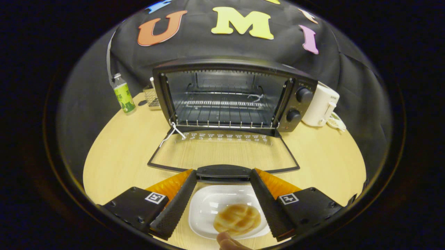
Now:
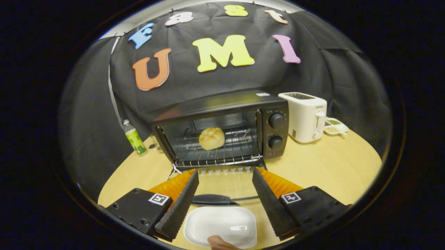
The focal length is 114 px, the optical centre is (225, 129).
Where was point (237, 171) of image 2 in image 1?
[244, 138]
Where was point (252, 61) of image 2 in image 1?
[271, 37]
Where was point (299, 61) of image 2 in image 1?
[316, 52]
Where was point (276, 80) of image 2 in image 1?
[290, 60]
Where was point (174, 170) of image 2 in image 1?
[172, 130]
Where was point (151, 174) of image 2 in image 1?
[138, 138]
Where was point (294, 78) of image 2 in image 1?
[307, 65]
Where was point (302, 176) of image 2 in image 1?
[307, 156]
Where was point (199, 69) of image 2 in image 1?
[212, 31]
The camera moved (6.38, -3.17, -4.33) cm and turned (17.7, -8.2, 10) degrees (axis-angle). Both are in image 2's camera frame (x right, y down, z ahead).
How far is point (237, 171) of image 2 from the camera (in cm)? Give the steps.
In image 1: (244, 138)
Lens distortion: too large to triangulate
Estimated depth ≈ 28.9 cm
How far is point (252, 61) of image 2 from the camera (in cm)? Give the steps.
In image 1: (271, 37)
Lens distortion: too large to triangulate
Estimated depth ≈ 54.2 cm
